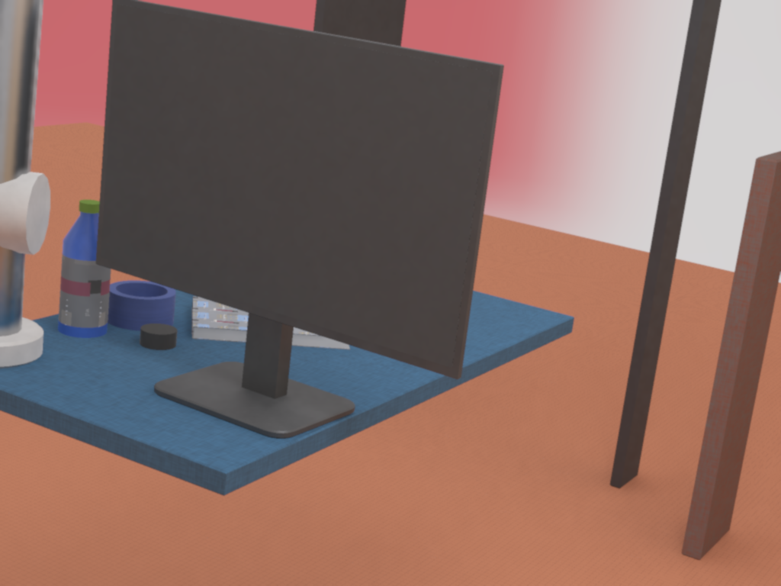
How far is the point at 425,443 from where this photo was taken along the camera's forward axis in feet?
12.268

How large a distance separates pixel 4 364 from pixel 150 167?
0.315 meters

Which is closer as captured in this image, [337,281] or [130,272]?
[337,281]

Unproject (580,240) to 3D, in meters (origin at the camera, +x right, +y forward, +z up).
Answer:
(0.919, 6.581, 0.252)

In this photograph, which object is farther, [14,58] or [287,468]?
[287,468]

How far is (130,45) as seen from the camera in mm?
1765

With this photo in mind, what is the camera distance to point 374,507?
3289 mm

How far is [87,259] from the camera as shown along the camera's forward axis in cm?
188.3

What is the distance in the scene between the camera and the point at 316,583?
2882 millimetres

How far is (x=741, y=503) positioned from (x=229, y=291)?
2.244 meters

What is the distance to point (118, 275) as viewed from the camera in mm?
5022

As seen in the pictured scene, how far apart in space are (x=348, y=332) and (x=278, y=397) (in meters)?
0.161

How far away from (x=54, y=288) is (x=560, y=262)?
2346mm

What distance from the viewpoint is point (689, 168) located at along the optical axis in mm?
3450

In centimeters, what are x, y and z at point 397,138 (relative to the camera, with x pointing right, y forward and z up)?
(0.8, 155.9, 17.7)

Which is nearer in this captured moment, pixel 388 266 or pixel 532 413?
pixel 388 266

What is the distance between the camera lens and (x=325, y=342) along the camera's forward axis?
6.554 ft
